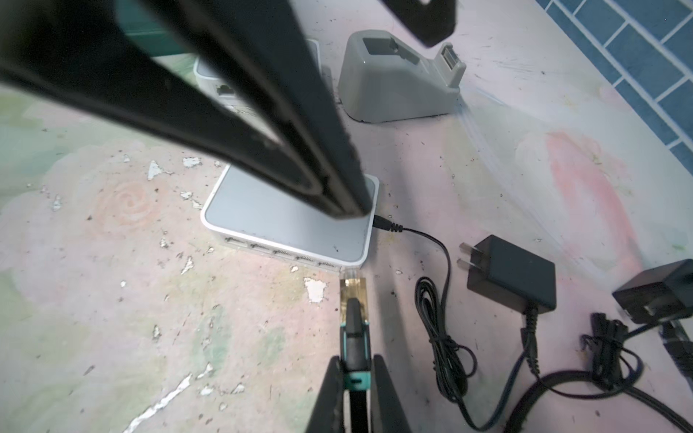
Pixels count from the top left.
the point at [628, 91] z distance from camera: 15.2 inches.
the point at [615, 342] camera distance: 6.4 inches.
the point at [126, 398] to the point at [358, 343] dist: 5.0 inches.
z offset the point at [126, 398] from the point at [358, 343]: 1.2 inches.
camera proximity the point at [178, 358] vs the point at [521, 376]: The point at [178, 358].
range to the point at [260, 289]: 6.2 inches.
